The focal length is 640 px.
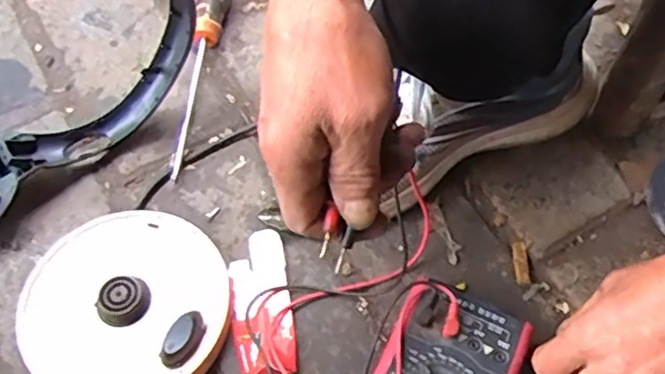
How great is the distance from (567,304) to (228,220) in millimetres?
272

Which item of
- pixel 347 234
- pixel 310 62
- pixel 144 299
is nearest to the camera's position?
pixel 310 62

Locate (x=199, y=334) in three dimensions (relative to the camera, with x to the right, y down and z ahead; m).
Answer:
(-0.091, 0.102, 0.442)

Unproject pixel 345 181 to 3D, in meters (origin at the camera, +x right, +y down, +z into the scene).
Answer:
(0.007, -0.002, 0.314)

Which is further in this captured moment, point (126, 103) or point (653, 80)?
point (126, 103)

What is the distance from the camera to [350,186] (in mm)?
315

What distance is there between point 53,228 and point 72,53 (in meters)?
0.182

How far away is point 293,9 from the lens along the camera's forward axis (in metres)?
0.289

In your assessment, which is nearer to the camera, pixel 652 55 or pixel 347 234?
pixel 347 234

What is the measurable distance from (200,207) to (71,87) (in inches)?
7.03

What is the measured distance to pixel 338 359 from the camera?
45.7 cm

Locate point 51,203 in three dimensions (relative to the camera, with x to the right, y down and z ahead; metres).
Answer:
(-0.225, 0.013, 0.520)

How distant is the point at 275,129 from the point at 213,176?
24.1 centimetres

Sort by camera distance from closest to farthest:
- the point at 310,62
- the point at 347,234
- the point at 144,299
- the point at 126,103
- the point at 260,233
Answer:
the point at 310,62 < the point at 347,234 < the point at 144,299 < the point at 260,233 < the point at 126,103

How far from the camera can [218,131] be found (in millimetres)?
556

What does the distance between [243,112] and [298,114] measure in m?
0.285

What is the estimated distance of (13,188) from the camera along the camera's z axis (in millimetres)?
495

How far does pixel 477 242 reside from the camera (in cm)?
50.4

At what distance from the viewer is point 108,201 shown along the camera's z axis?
1.719 ft

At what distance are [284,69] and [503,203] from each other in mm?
287

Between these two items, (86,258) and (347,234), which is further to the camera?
(86,258)

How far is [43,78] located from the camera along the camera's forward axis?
0.588m

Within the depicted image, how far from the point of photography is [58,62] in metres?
0.596
